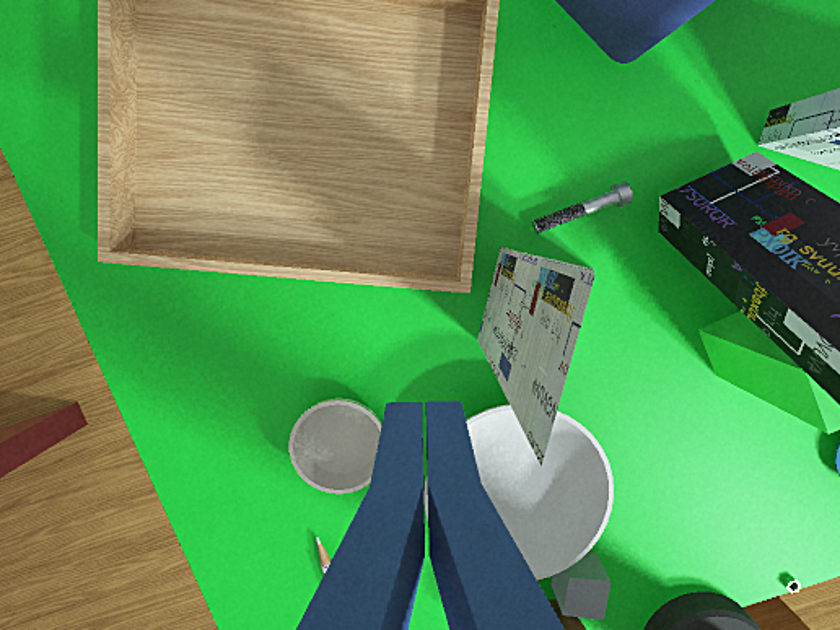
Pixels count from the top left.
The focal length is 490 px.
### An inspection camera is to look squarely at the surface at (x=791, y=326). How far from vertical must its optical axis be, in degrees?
90

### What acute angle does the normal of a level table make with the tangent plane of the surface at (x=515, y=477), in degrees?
90

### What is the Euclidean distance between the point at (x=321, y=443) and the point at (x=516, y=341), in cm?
18

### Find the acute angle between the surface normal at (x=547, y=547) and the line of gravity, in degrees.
57

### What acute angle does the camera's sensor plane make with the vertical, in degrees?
79

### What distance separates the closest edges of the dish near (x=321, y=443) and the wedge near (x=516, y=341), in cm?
8

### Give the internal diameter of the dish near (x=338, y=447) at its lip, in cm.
6

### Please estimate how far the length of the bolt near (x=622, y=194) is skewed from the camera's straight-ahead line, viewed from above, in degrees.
71

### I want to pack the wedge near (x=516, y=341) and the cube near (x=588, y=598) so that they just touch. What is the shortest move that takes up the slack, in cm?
14

